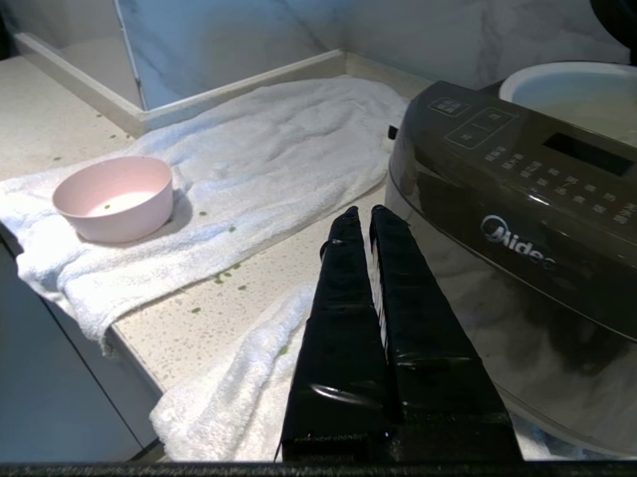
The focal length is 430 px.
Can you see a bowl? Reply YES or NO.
YES

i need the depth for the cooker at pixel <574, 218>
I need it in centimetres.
18.9 cm

